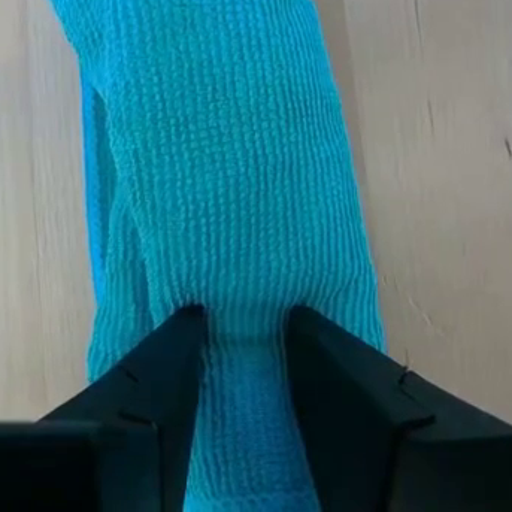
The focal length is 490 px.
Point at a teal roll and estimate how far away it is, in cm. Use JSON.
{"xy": [235, 297], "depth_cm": 10.4}
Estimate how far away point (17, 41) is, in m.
0.15
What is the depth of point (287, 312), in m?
0.10
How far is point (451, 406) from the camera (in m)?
0.06
